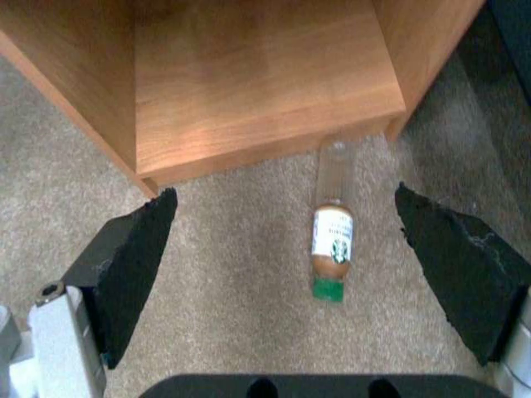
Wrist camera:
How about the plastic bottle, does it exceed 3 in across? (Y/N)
N

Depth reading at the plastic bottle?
It's about 14.2 in away.

